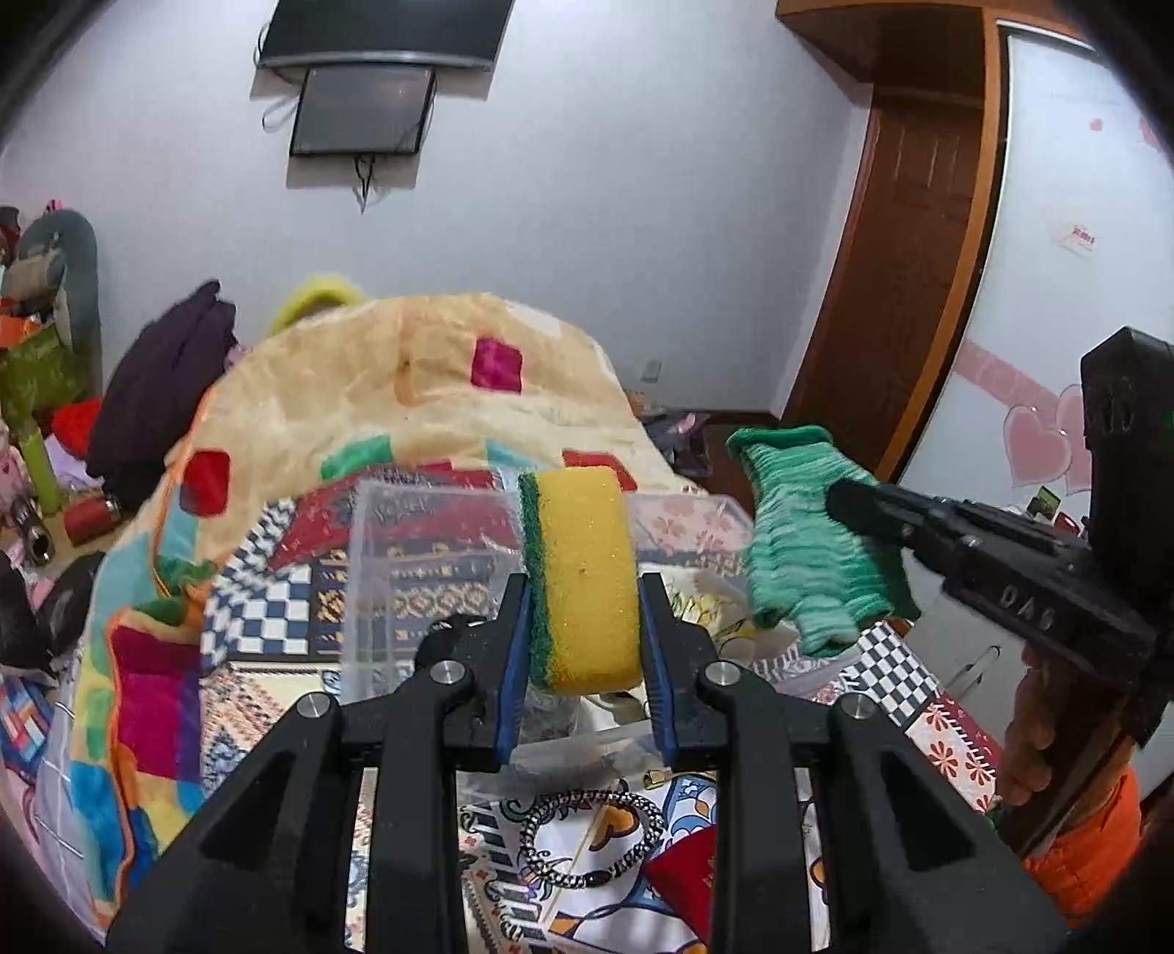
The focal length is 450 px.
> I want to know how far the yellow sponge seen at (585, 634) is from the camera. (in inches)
About 4.1 in
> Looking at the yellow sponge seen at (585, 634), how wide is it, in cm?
About 2.7 cm
